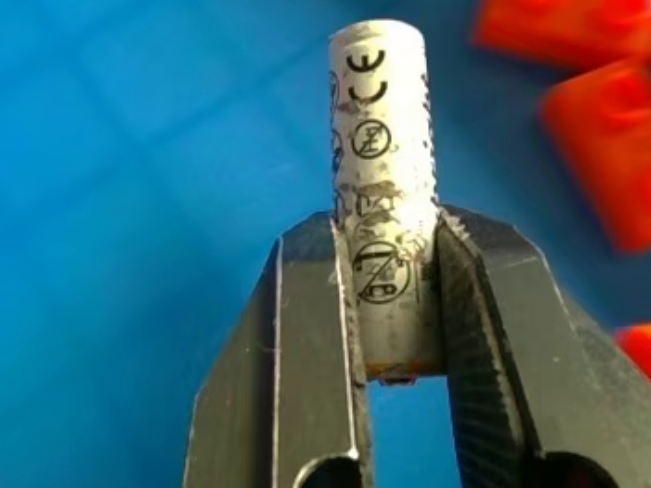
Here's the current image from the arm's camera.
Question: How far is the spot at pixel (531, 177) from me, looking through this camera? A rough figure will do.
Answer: About 14cm.

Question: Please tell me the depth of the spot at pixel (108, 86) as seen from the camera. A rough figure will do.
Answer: Roughly 14cm from the viewpoint.

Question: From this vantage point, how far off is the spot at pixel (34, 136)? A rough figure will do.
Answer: About 14cm from the camera.

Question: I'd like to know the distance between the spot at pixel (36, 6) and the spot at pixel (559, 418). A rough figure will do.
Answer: That's roughly 13cm.

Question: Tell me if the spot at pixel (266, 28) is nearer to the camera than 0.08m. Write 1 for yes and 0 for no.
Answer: 0

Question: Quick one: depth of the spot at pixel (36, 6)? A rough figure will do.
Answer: Approximately 15cm.

